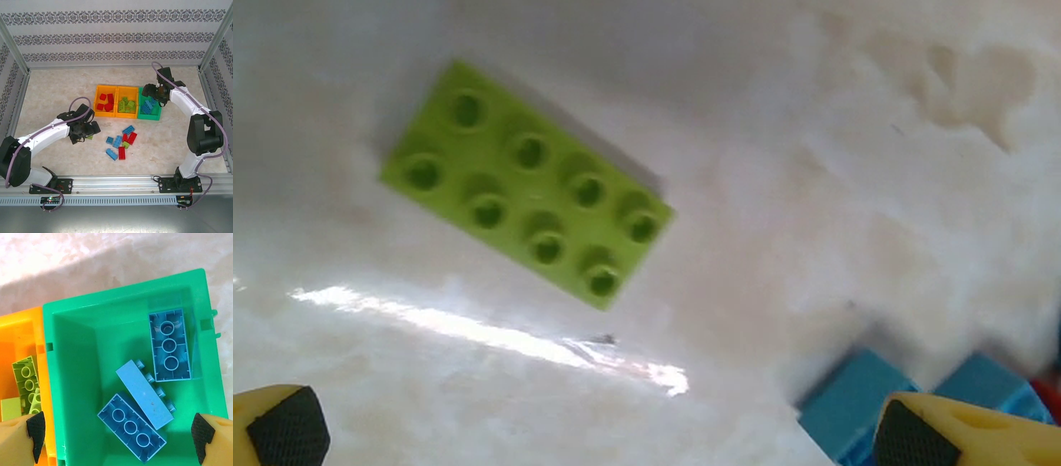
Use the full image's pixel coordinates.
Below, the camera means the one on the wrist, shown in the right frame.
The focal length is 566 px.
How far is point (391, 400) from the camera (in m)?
0.147
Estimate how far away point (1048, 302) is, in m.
0.192
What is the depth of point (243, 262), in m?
0.129
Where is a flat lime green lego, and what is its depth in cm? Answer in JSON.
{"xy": [528, 180], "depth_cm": 12.7}
